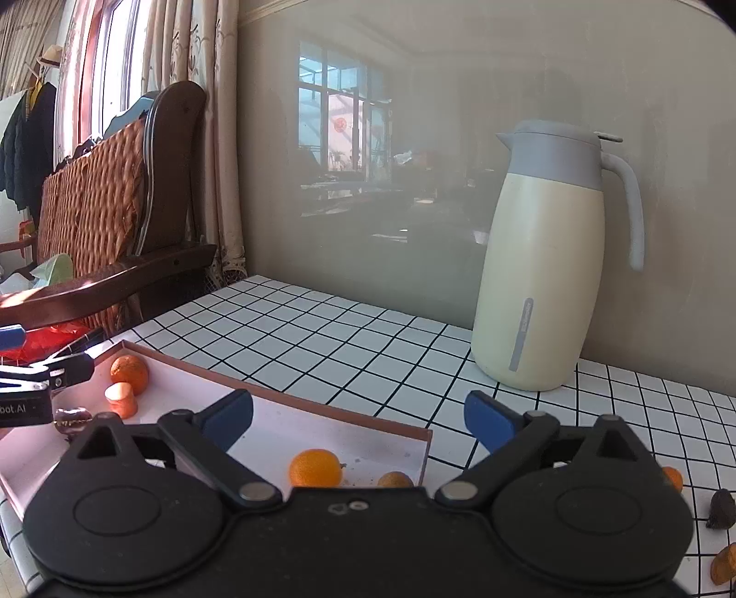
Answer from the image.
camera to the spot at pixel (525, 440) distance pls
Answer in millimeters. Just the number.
73
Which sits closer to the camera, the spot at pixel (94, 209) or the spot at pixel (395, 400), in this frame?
spot at pixel (395, 400)
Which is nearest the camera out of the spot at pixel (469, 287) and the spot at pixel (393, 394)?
spot at pixel (393, 394)
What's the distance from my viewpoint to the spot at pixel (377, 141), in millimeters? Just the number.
466
